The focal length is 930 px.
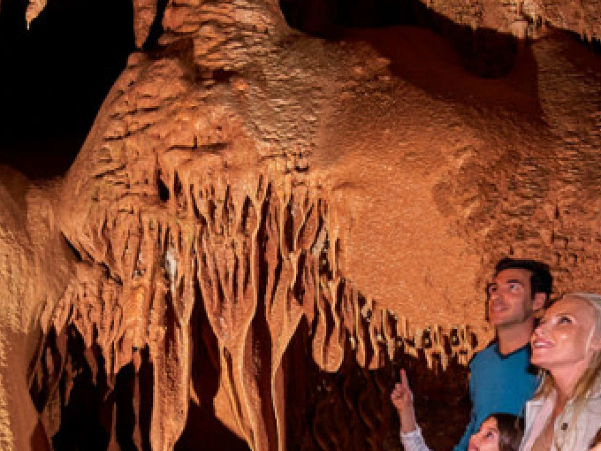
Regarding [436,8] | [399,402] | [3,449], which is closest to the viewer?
[399,402]

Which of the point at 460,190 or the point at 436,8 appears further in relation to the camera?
the point at 436,8

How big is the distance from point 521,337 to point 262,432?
2677 millimetres

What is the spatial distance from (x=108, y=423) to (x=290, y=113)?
342 cm

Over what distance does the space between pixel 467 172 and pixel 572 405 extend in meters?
2.46

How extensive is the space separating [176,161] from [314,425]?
11.2 feet

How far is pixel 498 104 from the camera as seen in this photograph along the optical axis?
5.12 meters

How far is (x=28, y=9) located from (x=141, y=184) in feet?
3.75

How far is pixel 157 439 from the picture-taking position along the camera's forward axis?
582 cm

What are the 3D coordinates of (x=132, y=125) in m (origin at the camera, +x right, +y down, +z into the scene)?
(-0.98, -0.59, 5.45)

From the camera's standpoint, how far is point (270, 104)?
5.32 m

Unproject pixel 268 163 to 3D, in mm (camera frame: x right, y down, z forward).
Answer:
(-179, -345, 5163)

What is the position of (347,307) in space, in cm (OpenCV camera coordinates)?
(28, 48, 545)

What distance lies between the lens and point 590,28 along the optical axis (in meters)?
6.03

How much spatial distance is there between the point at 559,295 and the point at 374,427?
3.51 meters

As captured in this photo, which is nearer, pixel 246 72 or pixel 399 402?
pixel 399 402

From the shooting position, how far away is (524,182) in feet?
15.8

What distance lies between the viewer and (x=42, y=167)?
19.9 ft

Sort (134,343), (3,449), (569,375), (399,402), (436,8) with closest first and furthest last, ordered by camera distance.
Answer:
(569,375) → (399,402) → (3,449) → (134,343) → (436,8)

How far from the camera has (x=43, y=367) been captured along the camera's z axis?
20.9 ft

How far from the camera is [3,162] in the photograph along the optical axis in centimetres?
599

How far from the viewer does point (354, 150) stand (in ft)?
16.7

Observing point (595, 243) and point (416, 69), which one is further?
point (416, 69)
